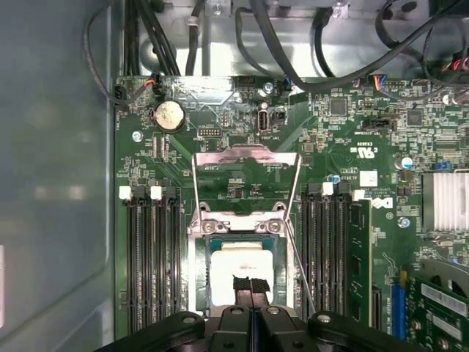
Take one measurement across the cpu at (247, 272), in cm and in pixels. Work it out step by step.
Real span ≈ 4.4 cm
Endpoints: (210, 275), (273, 271)
Span in pixels = √((273 − 210)² + (275 − 271)²) = 63 px
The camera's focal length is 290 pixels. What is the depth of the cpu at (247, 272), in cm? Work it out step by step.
Distance from the camera = focal length × real span / span in pixels = 290 × 4.4 / 63 = 20.3 cm
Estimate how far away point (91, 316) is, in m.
0.179
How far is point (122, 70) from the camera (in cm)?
22.3
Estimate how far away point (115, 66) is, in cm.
21.2
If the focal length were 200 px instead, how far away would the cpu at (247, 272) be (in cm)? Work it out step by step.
Distance from the camera = focal length × real span / span in pixels = 200 × 4.4 / 63 = 14.0 cm
